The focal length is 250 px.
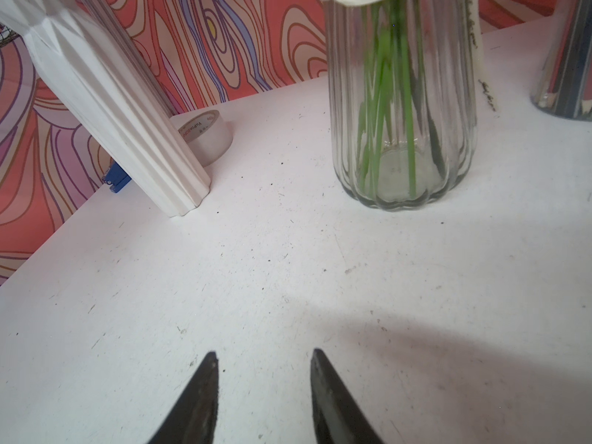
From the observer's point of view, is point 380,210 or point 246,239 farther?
point 246,239

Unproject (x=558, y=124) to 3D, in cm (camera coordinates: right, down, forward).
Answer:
(20.3, -7.1, 22.2)

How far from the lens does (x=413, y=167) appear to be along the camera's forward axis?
192 mm

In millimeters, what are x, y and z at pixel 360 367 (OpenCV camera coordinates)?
(37, 81, 154)

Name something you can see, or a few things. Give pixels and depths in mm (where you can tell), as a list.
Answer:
- clear glass vase (399, 115)
- tape roll (209, 134): 379 mm

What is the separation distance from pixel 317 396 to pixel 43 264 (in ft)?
1.803

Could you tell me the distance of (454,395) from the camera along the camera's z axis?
5.33 inches

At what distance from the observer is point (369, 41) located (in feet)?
0.482

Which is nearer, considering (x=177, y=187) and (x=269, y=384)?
(x=269, y=384)

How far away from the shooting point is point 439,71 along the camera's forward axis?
6.57 inches

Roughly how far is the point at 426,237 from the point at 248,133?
325 millimetres

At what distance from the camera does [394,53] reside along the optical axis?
0.150 meters

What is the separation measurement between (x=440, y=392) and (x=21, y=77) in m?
0.785

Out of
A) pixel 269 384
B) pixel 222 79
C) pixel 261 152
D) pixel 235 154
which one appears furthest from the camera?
pixel 222 79

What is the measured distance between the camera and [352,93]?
171mm

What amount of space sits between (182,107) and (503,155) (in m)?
0.739

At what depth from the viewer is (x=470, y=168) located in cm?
22.2

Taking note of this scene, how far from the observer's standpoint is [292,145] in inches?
13.55
